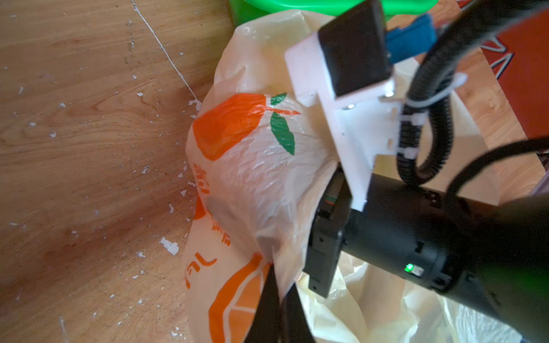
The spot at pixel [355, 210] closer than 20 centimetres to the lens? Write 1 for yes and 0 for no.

1

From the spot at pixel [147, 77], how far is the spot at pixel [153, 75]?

about 0.6 centimetres

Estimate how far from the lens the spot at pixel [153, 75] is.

about 20.9 centimetres

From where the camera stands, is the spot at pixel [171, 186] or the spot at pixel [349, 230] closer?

the spot at pixel [349, 230]

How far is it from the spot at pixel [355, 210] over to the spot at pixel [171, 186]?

about 17.7 centimetres

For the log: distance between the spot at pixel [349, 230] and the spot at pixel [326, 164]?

about 4.1 centimetres

